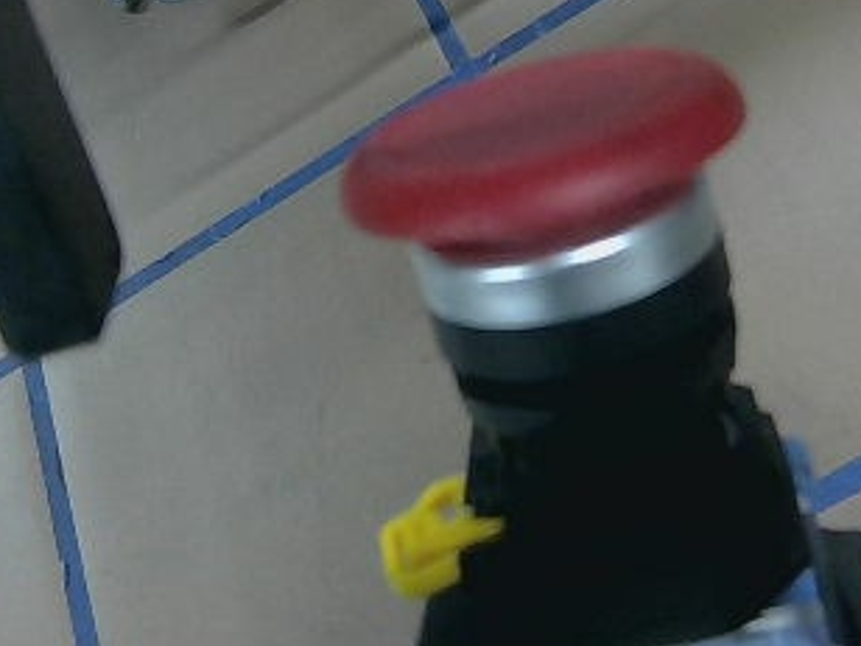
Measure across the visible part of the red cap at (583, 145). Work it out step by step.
Real size ≈ 3.7 cm
Opposite edges: (347, 210), (741, 103)
Size in pixels = sqrt((741 - 347)^2 + (210 - 103)^2) = 408 px
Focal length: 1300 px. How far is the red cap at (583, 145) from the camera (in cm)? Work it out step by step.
Distance = focal length * real size / size in pixels = 1300 * 3.7 / 408 = 11.8 cm
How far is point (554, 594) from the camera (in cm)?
12.4
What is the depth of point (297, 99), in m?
0.61
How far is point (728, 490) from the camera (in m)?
0.12
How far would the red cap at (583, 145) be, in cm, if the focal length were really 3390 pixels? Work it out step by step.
Distance = focal length * real size / size in pixels = 3390 * 3.7 / 408 = 30.7 cm
